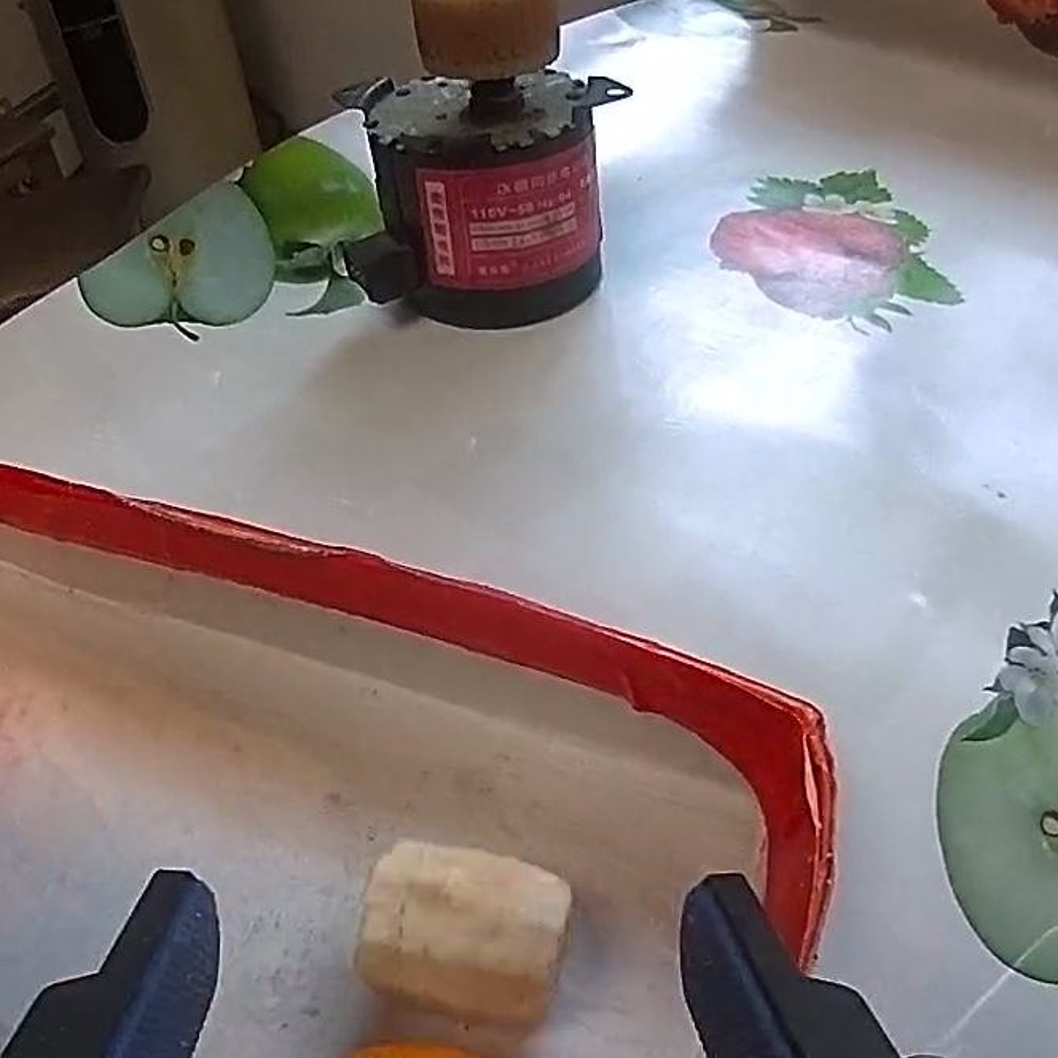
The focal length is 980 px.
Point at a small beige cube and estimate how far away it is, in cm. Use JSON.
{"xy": [466, 932], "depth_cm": 12.8}
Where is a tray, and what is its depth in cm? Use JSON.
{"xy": [227, 701], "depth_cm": 18.1}
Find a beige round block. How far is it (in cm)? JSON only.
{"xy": [483, 19], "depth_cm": 18.5}
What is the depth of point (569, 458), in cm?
21.5
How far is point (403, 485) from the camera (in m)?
0.217
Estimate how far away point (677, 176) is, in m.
0.287
